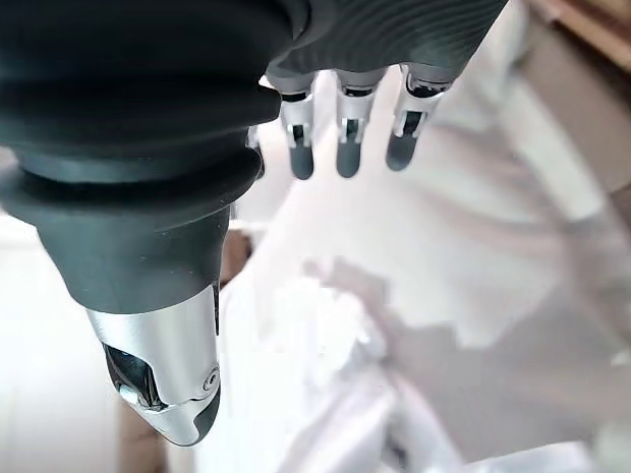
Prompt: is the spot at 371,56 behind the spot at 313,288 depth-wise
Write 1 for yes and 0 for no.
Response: 0

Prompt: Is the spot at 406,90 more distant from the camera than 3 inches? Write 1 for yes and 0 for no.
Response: 1

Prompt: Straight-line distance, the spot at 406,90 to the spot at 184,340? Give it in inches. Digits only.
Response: 5.4

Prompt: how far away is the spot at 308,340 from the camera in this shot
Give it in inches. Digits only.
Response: 16.1

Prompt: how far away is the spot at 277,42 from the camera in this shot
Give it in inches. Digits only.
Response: 2.4

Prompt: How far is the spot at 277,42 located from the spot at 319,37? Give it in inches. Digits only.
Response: 0.8

